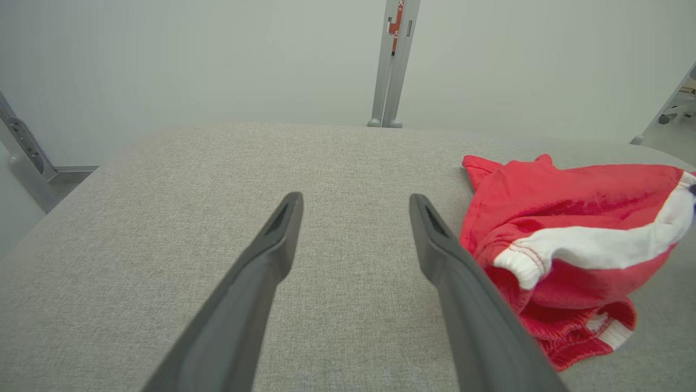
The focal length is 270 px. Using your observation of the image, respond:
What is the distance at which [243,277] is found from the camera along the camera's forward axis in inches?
2.64

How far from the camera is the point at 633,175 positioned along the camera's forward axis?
0.788 feet

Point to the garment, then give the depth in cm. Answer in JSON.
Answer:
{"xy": [571, 240], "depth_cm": 14.4}

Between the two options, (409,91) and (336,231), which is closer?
(336,231)

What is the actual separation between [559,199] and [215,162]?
0.381m

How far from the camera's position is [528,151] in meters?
0.433

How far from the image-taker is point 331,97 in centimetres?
74.5

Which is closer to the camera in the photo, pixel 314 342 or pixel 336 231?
pixel 314 342

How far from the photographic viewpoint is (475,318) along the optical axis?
6.1 centimetres

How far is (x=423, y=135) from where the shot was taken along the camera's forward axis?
45.9cm

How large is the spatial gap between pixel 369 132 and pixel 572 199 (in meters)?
0.296

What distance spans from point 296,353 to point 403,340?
7.9 centimetres

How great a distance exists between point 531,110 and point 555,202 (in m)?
0.763

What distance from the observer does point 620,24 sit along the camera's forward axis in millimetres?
676

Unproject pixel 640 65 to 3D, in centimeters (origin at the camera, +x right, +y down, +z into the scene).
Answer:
(89.2, -36.7, 75.1)

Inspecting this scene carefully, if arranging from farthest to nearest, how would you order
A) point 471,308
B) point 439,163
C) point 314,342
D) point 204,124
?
point 204,124 > point 439,163 > point 314,342 > point 471,308

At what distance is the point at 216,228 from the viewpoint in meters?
0.256

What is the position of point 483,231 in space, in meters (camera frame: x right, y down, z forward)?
(0.113, 0.038, 0.220)
